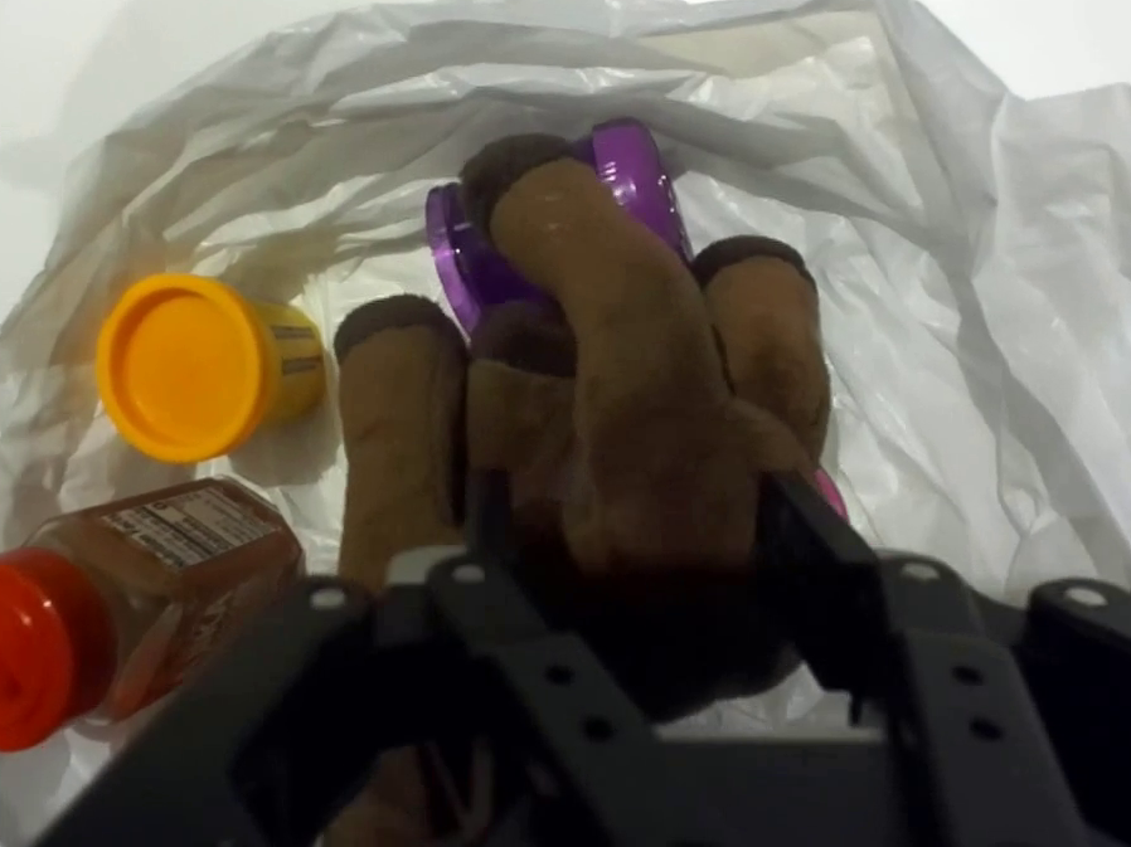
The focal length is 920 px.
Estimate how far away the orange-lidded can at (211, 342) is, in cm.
23.9
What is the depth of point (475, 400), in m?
0.197
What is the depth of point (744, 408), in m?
0.172
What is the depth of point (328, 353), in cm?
28.6
